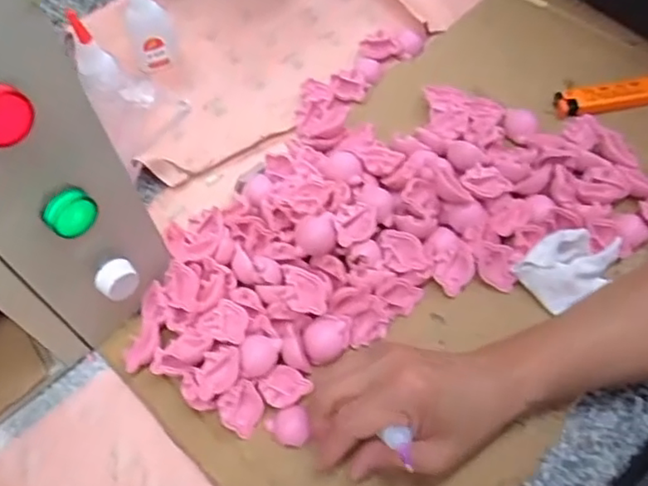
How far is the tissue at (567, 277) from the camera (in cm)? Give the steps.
Opposite edges: (537, 301), (618, 237)
Physical size ≈ 7.2 cm
Size in the image = √((618 - 537)² + (301 - 237)²) = 103 px
Focal length ≈ 610 px
Distance = focal length × physical size / size in the image = 610 × 7.2 / 103 = 42.6 cm
